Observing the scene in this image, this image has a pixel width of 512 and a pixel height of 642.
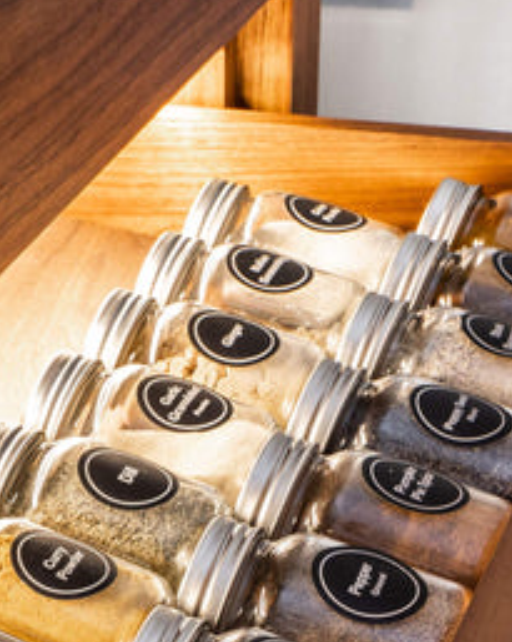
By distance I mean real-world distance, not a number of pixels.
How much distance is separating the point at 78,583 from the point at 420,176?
479 millimetres

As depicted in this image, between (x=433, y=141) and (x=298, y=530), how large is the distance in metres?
0.35

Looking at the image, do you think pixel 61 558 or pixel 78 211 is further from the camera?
pixel 78 211

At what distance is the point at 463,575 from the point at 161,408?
0.20 meters

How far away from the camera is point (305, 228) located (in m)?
1.11

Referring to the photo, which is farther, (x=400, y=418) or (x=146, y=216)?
(x=146, y=216)

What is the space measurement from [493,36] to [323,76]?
193 millimetres

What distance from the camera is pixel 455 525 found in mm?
861

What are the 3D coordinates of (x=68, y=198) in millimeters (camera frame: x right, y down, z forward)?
(-100, -65, 852)

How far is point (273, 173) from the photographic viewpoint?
3.83 ft

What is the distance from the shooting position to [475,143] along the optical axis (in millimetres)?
1133

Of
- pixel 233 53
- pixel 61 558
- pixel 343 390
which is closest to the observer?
pixel 61 558

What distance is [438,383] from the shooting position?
38.4 inches

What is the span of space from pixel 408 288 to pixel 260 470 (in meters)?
0.22

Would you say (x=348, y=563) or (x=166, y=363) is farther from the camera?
(x=166, y=363)

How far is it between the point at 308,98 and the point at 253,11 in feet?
0.46

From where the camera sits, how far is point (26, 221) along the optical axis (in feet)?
2.62

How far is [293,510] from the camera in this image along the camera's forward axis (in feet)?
2.87

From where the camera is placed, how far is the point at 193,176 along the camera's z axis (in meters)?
1.19

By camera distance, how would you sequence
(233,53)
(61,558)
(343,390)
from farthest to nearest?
1. (233,53)
2. (343,390)
3. (61,558)

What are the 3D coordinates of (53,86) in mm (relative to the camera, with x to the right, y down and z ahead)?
(-102, -117, 805)

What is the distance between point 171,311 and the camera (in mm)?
1011

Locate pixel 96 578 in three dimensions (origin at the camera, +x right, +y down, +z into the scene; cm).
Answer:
(-8, 13, 78)
